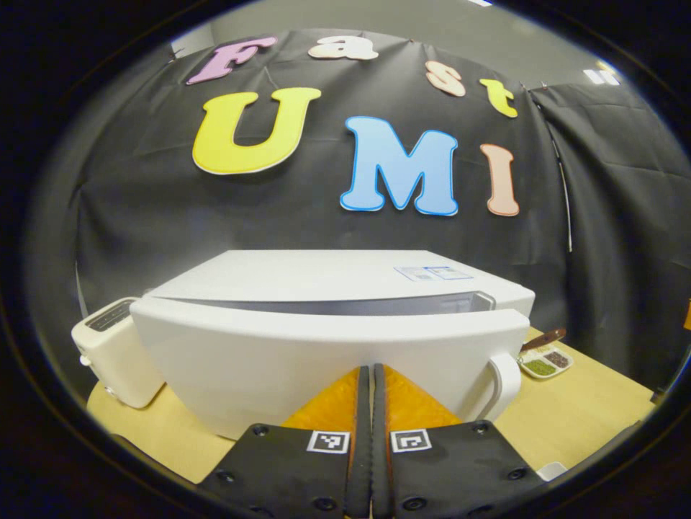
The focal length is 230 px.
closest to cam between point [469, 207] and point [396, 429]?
point [396, 429]
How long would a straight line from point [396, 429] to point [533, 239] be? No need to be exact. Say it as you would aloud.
nine hundred sixty-nine millimetres
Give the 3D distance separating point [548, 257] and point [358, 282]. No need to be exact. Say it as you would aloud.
nine hundred fifty-seven millimetres
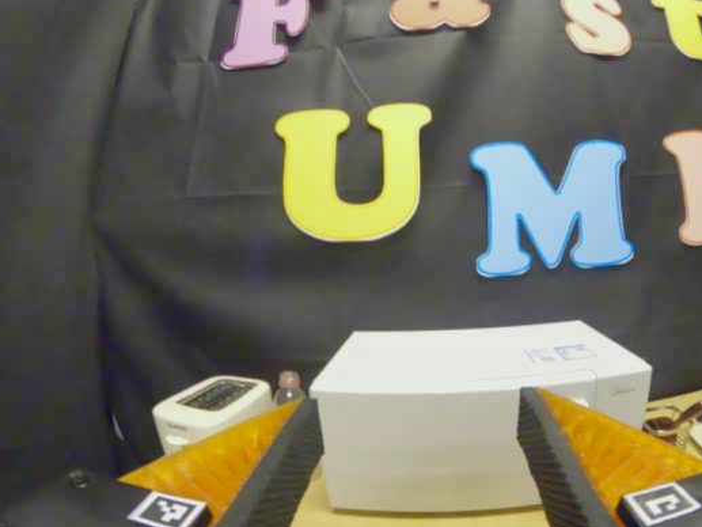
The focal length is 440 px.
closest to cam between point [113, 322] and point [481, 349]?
point [481, 349]
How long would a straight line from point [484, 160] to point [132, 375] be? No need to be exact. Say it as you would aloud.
one thousand fifty millimetres
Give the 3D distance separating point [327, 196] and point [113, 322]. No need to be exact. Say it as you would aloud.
six hundred fifty-seven millimetres
